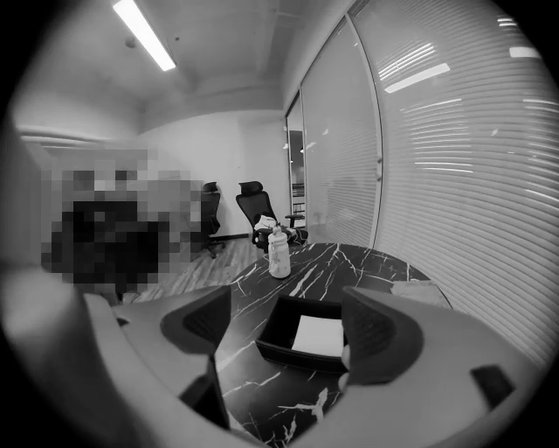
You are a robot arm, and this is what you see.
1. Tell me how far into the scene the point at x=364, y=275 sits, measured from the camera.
453 millimeters
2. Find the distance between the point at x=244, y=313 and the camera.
338 millimeters
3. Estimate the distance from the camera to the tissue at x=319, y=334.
215 millimeters
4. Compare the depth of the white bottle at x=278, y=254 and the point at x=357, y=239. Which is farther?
the point at x=357, y=239
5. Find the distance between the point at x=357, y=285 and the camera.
406 millimeters
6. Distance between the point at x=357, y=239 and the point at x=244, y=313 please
828 millimeters
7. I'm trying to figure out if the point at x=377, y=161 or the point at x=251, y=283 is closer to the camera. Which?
the point at x=251, y=283
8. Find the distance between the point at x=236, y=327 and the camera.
292 millimeters
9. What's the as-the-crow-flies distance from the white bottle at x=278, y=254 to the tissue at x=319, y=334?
282 millimeters
